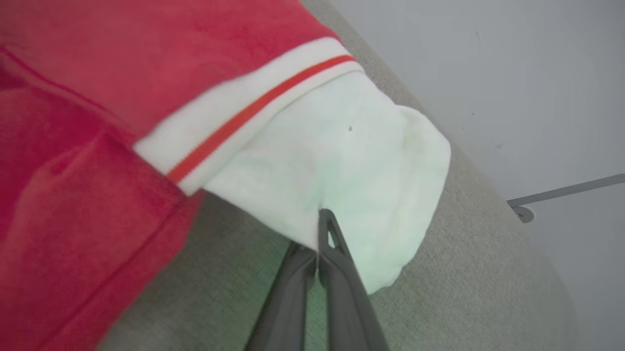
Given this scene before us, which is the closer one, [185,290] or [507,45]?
[185,290]

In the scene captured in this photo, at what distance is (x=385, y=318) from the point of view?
138 mm

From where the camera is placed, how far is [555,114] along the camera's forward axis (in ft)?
0.953

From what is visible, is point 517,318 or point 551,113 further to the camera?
point 551,113

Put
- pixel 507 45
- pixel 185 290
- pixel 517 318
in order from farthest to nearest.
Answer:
pixel 507 45 → pixel 517 318 → pixel 185 290

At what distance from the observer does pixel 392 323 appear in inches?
5.47

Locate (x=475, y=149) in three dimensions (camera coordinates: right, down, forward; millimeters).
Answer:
(266, -40, 385)

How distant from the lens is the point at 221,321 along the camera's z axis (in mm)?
106

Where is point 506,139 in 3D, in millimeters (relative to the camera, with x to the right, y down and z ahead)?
(288, -53, 347)

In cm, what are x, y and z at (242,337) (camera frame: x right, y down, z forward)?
(-3.1, 7.4, 10.7)

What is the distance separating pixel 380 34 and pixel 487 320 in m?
0.352

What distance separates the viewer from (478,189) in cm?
22.3

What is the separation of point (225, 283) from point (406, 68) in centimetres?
36.7

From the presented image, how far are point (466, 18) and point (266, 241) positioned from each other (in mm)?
336

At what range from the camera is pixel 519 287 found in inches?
8.07

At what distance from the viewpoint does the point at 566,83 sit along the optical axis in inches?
10.36

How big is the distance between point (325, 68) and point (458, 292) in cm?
17.6

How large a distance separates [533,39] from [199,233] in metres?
0.377

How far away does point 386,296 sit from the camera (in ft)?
0.469

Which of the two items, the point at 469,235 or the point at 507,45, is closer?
the point at 469,235

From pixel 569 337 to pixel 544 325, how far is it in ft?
0.203

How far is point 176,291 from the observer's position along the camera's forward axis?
103 millimetres

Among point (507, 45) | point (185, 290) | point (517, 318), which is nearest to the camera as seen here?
point (185, 290)
